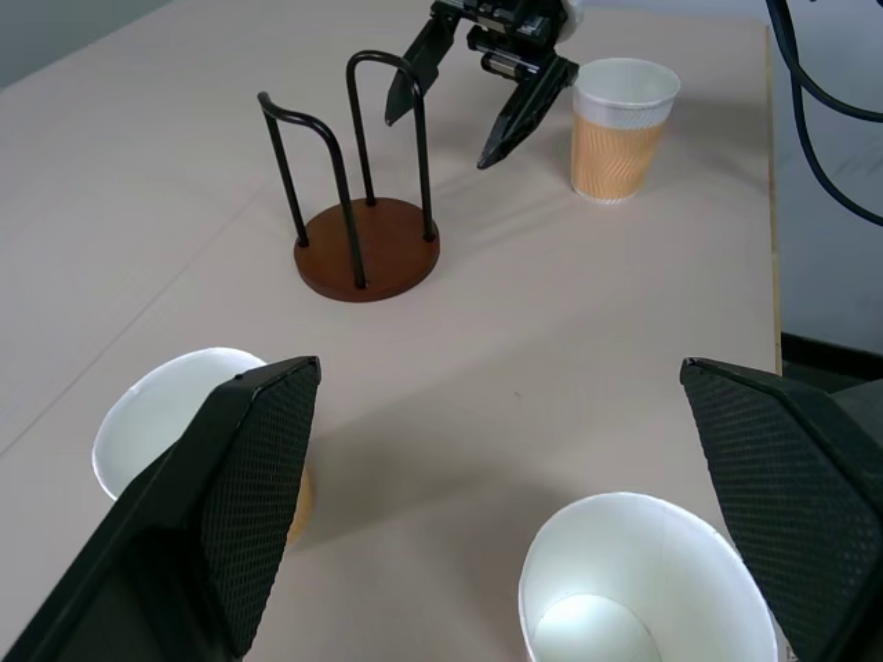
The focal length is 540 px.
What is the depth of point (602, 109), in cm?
35.5
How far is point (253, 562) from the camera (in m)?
0.072
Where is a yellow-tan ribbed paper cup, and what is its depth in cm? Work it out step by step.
Position in the image: (629, 113)
Edge pixels: (583, 196), (637, 59)
Apparent size = sqrt((637 - 583)^2 + (196 - 59)^2) = 147 px
Real size: about 10.2 cm
Distance from the camera = focal length * real size / apparent size = 540 * 10.2 / 147 = 37.5 cm
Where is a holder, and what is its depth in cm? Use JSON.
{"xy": [384, 258], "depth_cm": 37.7}
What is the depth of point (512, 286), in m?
0.362
